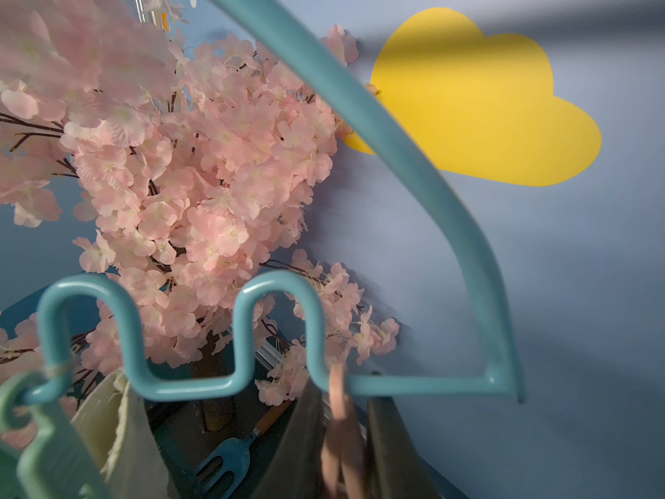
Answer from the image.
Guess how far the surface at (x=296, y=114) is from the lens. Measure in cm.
27.8 cm.
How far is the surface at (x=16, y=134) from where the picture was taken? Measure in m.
0.257 m.
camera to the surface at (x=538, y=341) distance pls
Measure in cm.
27.7 cm.
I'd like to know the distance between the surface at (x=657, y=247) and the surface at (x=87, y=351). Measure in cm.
50.3 cm.
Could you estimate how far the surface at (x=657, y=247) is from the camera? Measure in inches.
7.9 in.
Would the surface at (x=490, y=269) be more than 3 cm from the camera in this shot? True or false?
True.
